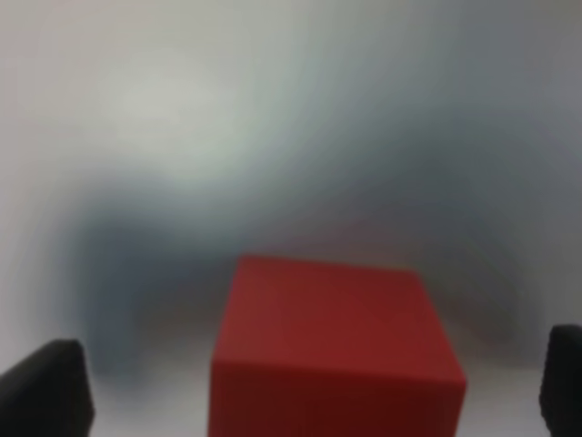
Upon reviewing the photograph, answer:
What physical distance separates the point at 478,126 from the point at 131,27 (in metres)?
0.07

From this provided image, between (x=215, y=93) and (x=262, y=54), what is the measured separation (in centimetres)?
1.2

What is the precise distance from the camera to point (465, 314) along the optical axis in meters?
0.13

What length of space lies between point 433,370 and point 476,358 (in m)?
0.04

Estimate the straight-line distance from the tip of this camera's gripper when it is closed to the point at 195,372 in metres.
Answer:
0.03

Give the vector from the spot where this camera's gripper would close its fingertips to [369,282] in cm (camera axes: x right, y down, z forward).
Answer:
(1.4, -1.6, -0.3)

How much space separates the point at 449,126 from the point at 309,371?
2.33 inches

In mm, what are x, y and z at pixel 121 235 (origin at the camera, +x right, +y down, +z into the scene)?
(-37, 3, 122)

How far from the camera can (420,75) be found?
0.11m

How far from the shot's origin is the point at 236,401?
8.9cm

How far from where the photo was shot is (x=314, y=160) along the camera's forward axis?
0.383 feet

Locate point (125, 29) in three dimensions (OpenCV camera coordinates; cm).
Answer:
(-3.3, -3.7, 10.9)

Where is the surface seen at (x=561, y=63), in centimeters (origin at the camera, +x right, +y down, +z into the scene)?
(5.3, -3.1, 11.1)

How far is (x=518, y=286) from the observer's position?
0.12 meters

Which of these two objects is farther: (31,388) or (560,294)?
(560,294)

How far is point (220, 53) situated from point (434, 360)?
0.07 m

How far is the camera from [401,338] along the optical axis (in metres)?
0.10

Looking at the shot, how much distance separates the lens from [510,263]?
12.4cm

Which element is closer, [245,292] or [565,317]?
[245,292]

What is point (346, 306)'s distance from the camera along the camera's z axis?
107mm

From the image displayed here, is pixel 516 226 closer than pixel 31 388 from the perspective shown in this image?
No

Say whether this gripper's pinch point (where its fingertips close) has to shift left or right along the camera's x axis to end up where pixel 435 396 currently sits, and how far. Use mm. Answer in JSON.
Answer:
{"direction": "right", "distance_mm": 20}

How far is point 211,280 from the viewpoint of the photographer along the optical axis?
125mm
